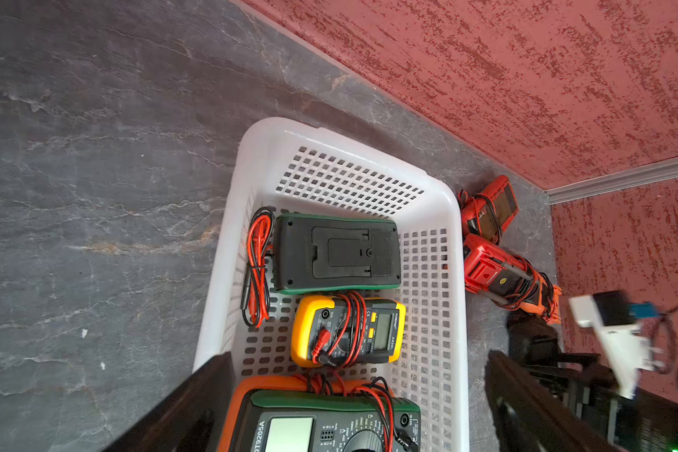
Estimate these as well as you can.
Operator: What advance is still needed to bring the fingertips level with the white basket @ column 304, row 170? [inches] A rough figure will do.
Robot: 8 in
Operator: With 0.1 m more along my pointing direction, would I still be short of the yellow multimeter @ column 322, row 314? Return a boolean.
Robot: true
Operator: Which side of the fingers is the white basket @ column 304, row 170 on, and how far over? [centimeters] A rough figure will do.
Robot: 6 cm to the left
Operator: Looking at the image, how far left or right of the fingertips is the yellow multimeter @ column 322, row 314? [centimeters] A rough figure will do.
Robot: 4 cm to the left
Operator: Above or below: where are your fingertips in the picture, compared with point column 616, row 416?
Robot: above
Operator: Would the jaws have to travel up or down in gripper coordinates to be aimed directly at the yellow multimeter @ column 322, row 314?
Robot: down
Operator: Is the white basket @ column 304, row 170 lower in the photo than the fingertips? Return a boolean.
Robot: false
